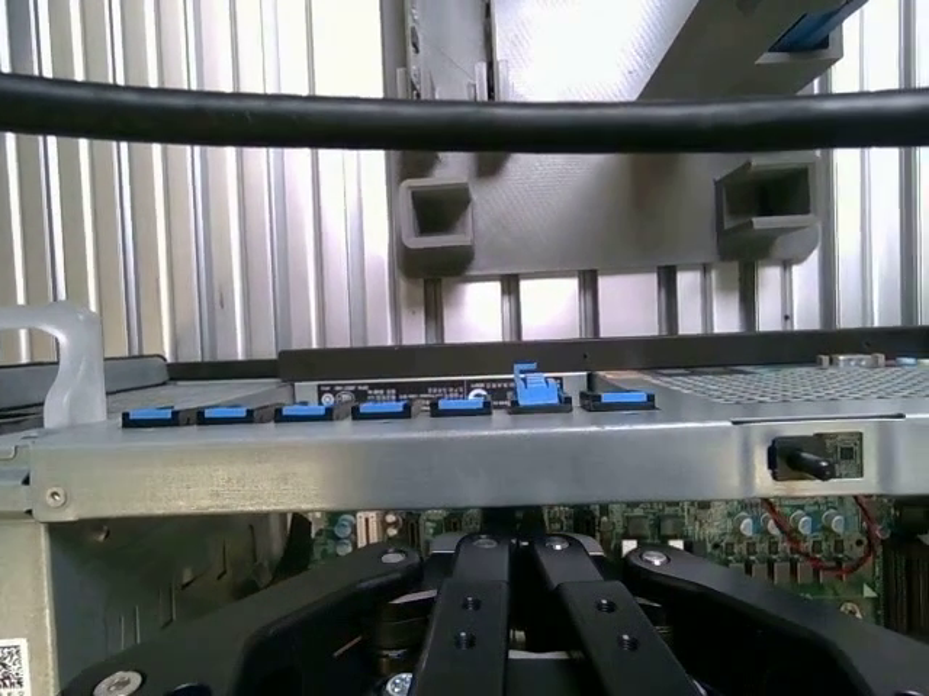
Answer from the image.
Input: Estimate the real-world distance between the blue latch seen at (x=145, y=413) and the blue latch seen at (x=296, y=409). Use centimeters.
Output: 4.0
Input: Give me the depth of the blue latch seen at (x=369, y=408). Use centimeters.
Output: 14.5
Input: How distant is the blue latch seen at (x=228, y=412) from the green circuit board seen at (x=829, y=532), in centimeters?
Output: 27.0
